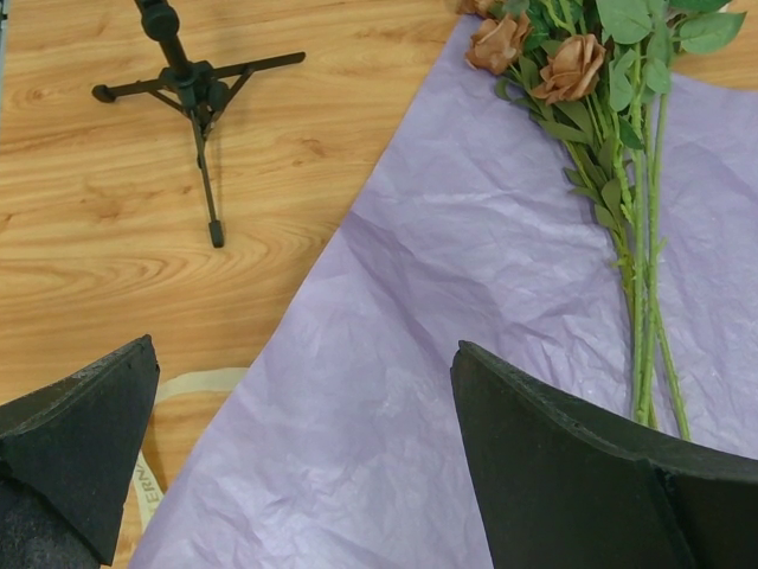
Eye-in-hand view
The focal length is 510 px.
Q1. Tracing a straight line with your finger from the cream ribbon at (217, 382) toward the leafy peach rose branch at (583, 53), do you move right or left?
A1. right

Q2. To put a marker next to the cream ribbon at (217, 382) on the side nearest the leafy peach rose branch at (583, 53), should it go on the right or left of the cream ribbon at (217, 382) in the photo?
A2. right

